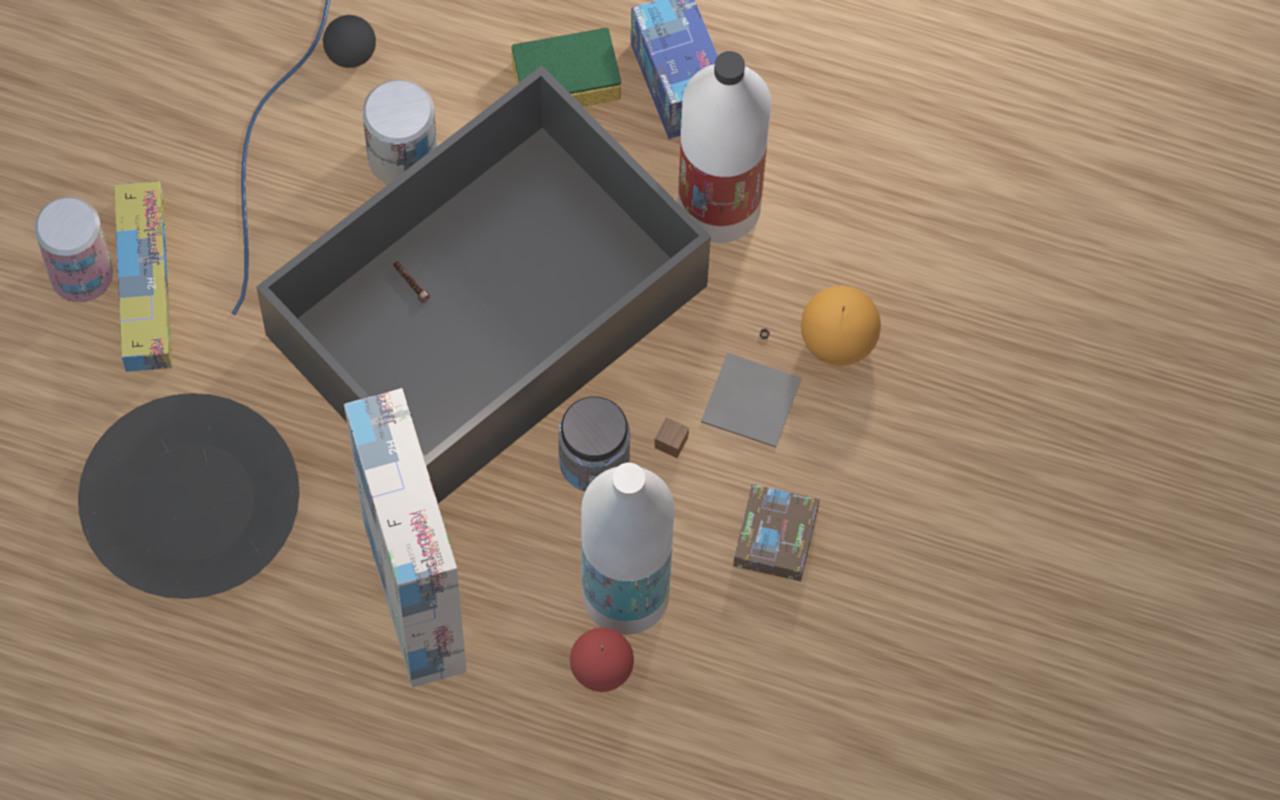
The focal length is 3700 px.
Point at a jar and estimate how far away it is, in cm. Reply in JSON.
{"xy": [592, 440], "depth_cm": 367.2}
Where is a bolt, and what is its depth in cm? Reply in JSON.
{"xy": [411, 282], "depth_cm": 382.8}
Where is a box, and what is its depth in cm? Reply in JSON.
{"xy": [670, 53], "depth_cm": 385.9}
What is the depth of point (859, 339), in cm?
375.3
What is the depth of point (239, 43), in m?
3.95
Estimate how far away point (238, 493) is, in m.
3.74
